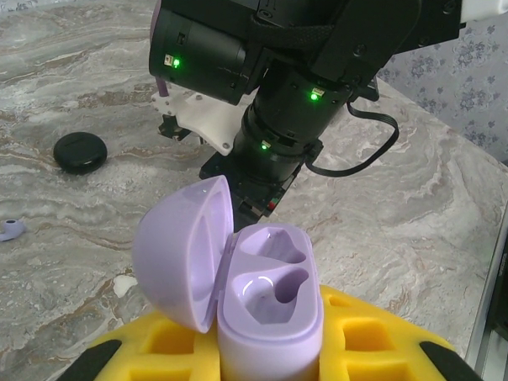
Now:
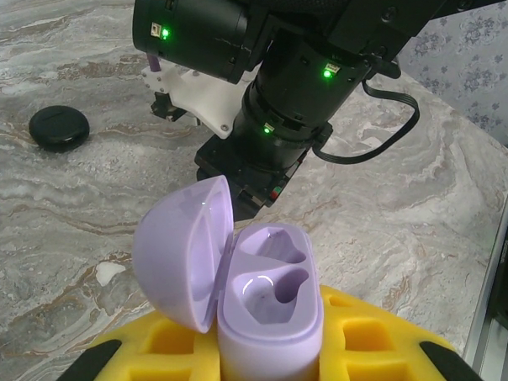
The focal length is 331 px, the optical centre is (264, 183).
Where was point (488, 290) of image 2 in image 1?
[487, 302]
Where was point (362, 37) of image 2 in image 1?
moved
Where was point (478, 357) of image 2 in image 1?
[479, 368]
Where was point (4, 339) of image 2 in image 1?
[31, 346]
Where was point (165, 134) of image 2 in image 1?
[175, 156]
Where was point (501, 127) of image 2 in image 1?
[498, 144]
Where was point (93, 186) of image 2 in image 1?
[110, 205]
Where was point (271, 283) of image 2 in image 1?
moved
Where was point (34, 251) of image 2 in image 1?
[58, 266]
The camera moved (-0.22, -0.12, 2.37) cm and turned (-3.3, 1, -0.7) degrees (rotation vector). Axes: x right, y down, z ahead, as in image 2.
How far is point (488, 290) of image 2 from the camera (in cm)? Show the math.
In image 1: (487, 302)
Lens distortion: small
Without the rotation = (487, 302) rotated by (3.3, -1, 0.7) degrees = (473, 282)
Shift in x = 473 - 488 = -15 px
Pixels from centre = 473 - 264 = 209 px
Depth = (focal length * move right - pixels from centre * move ahead) / shift = (331 * (-0.22) - 209 * 2.37) / (-15) = (-72.82 - 495.33) / (-15) = -568.15 / (-15) = 37.9 cm
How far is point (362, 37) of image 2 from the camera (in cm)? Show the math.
In image 1: it moved, so can't triangulate
Depth by eye ~ 14.5 cm
